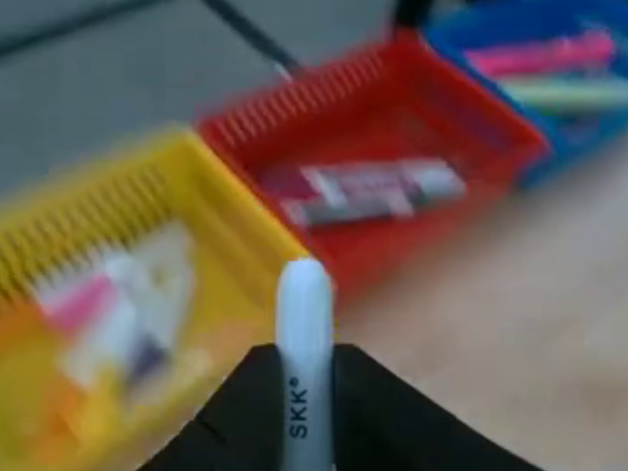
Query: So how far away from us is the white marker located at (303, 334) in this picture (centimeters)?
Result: I'd estimate 9.5 centimeters.
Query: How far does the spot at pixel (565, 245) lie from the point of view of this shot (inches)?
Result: Roughly 14.0 inches from the viewpoint.
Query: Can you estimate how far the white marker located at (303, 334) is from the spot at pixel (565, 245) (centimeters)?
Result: 29.9 centimeters or so.
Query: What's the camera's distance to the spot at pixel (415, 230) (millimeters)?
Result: Maybe 279 millimeters.
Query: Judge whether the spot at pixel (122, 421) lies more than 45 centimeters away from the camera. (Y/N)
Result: N.
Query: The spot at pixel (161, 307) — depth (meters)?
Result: That's 0.277 meters.
